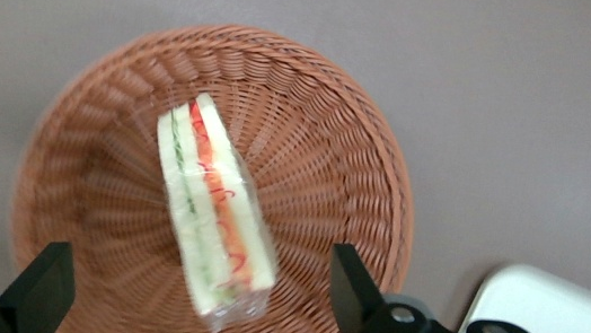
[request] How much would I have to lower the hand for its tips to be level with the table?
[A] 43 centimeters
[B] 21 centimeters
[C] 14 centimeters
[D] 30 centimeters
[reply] B
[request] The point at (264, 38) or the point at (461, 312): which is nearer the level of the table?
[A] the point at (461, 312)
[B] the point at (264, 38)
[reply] A
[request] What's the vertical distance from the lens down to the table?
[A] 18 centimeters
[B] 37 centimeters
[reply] B
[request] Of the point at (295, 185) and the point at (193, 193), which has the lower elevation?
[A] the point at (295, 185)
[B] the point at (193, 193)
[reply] A
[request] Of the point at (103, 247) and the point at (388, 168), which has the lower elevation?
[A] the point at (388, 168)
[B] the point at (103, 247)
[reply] B
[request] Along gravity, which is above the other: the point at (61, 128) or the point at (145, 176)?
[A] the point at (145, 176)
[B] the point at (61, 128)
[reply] B
